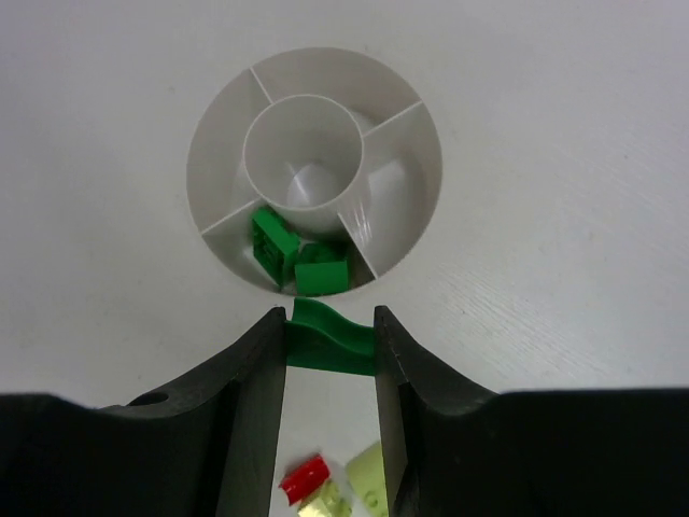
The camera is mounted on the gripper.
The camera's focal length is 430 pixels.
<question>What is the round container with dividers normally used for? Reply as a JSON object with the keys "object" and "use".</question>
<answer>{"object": "round container with dividers", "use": "holding and sorting small items in separate sections"}</answer>
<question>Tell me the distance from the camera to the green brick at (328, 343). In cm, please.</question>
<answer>~14.2 centimetres.</answer>
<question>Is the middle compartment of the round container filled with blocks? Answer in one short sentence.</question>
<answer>No, the middle compartment is empty.</answer>
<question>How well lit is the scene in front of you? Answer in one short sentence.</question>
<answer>The scene is rather dim, with soft, muted light.</answer>
